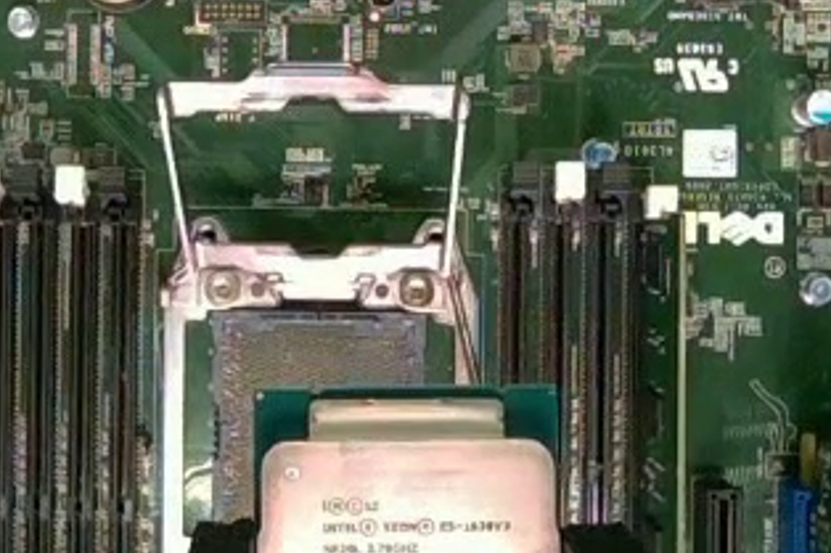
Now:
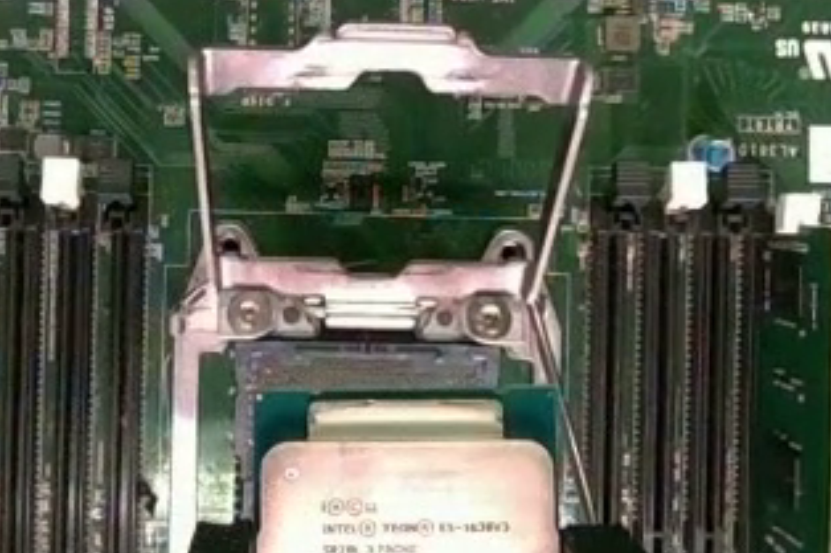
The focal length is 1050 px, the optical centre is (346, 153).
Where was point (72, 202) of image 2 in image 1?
[79, 201]
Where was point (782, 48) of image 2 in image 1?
[659, 66]
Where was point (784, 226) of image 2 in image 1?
[650, 212]
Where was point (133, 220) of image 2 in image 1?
[128, 215]
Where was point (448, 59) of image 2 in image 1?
[356, 86]
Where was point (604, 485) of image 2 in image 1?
hidden
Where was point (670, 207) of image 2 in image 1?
[558, 198]
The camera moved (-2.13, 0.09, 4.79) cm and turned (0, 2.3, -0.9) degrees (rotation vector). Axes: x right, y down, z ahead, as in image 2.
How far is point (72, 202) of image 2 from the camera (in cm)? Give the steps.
Match in image 1: (79, 201)
Lens distortion: small
Without the rotation = (79, 201) rotated by (0, -2.3, 0.9) degrees = (33, 197)
Disparity in x = 33 − 72 = -39 px
Pixels from centre = 33 − 346 = -313 px
Depth = (focal length × move right − pixels from centre × move ahead) ÷ disparity = (1050 × (-2.13) − (-313) × 4.79) ÷ (-39) = (-2236.5 − (-1499.27)) ÷ (-39) = -737.23 ÷ (-39) = 18.9 cm
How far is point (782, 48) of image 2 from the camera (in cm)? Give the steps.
Match in image 1: (659, 66)
Lens distortion: small
Without the rotation = (659, 66) rotated by (0, -2.3, 0.9) degrees = (615, 72)
Disparity in x = 615 − 782 = -167 px
Pixels from centre = 615 − 346 = 269 px
Depth = (focal length × move right − pixels from centre × move ahead) ÷ disparity = (1050 × (-2.13) − 269 × 4.79) ÷ (-167) = (-2236.5 − 1288.51) ÷ (-167) = -3525.01 ÷ (-167) = 21.1 cm
